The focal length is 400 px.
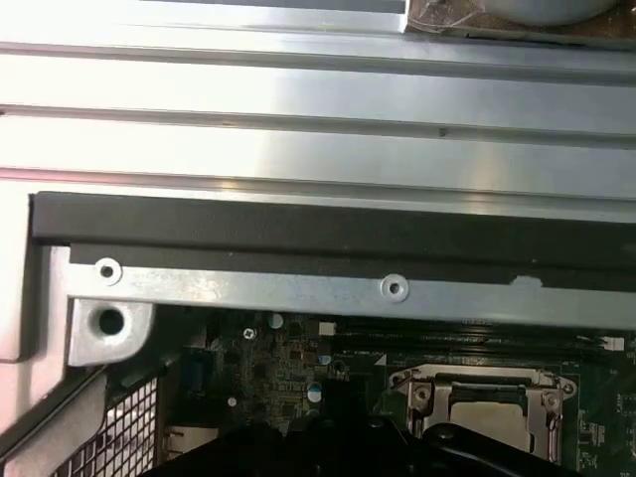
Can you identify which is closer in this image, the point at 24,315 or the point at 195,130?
the point at 24,315

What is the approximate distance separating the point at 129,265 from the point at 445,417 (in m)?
0.193

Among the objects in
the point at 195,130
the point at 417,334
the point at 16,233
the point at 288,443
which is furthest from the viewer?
the point at 195,130

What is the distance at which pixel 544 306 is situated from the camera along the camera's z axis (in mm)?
68

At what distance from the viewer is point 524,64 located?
9.62 inches

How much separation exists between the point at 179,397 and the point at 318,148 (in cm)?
16.0

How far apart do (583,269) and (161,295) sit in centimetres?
7.4

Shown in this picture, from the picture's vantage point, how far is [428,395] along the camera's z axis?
20.8 centimetres

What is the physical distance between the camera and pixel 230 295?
2.70 inches

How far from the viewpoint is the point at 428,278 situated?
0.068 metres

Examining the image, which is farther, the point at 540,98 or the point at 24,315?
the point at 540,98

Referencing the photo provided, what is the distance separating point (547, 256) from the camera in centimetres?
6.7

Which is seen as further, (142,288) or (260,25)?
(260,25)

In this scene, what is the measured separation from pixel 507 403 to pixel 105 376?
0.200 meters

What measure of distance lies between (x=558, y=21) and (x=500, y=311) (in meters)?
0.246

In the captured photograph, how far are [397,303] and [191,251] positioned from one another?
37 mm

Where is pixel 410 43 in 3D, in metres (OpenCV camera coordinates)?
(0.060, -0.125, 0.245)

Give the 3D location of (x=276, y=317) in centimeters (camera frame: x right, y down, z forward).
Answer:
(-2.0, 3.9, 20.8)

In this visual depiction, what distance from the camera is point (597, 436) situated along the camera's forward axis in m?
0.213

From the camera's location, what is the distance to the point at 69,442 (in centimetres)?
8.3

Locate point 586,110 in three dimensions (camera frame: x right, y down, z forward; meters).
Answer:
(0.169, -0.083, 0.244)

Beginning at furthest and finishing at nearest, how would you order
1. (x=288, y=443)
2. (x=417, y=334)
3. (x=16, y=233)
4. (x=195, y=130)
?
1. (x=195, y=130)
2. (x=417, y=334)
3. (x=288, y=443)
4. (x=16, y=233)

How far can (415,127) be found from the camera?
9.69 inches
